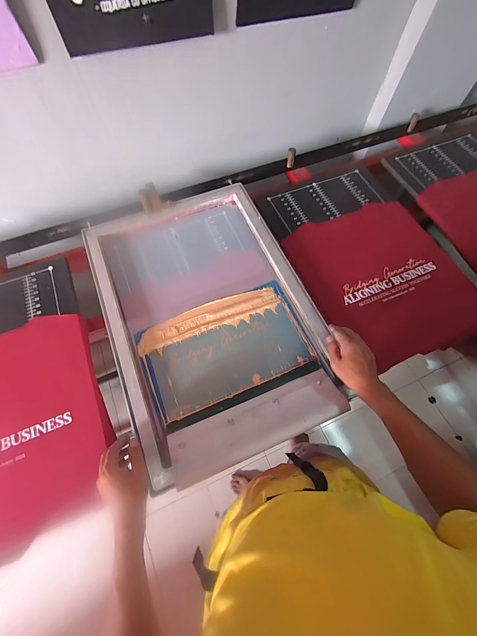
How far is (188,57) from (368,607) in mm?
919

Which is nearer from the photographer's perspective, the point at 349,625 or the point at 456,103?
the point at 349,625

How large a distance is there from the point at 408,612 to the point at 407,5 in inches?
46.32

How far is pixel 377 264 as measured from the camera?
2.337 ft

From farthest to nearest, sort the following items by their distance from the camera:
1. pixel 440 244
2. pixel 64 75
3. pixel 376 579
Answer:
pixel 440 244
pixel 64 75
pixel 376 579

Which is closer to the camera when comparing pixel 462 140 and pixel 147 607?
pixel 147 607

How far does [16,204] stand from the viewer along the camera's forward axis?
0.734 metres

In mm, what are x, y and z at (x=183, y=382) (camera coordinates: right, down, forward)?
(-120, 142, 587)

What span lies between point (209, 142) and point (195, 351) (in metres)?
0.581

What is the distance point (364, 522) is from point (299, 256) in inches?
23.59

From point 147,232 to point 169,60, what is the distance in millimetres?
378

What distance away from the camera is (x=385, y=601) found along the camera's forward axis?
0.207m

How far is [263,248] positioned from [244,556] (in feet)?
2.018

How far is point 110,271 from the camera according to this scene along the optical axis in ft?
2.282

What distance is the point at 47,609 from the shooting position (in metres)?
1.056

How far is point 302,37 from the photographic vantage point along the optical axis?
2.109ft

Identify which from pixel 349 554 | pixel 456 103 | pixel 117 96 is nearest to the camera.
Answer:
pixel 349 554

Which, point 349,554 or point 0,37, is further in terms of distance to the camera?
point 0,37

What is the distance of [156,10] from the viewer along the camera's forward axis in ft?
1.682

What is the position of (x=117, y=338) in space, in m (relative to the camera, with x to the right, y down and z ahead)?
(-0.271, 0.046, 0.598)

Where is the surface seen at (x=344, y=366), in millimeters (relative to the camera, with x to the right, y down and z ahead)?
(196, 90, 493)

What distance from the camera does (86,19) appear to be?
489 millimetres

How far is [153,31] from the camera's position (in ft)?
1.757
